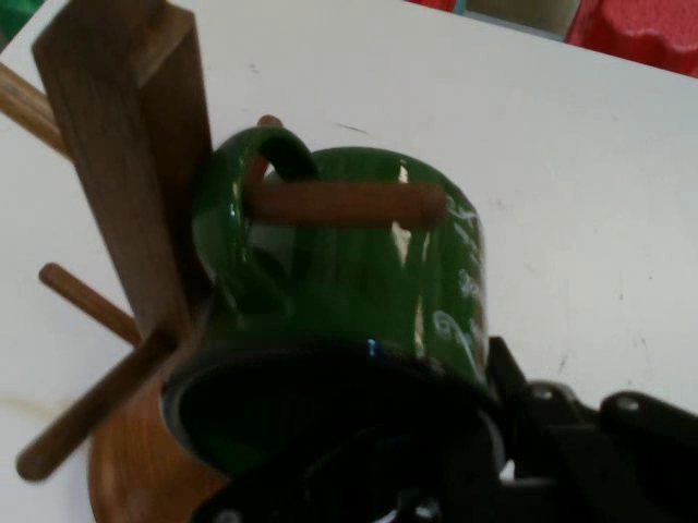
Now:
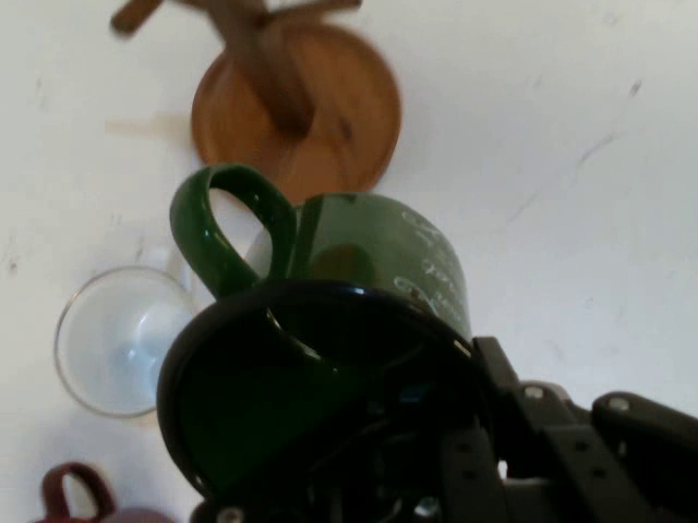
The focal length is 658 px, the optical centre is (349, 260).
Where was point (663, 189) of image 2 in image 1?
out of view
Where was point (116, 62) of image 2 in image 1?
[34, 325]
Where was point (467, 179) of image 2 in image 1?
out of view
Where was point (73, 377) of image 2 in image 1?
out of view
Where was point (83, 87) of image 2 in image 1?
out of view
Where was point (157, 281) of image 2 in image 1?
out of view
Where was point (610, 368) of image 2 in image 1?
out of view
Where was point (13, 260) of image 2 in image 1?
out of view
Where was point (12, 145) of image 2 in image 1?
out of view
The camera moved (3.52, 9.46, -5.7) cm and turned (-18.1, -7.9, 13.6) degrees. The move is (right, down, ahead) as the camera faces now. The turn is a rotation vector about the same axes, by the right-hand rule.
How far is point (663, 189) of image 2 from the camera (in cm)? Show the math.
Match in image 1: out of view, so can't triangulate
Depth ≈ 43.2 cm
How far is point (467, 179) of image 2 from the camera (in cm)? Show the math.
Match in image 1: out of view, so can't triangulate
Depth ≈ 45.2 cm
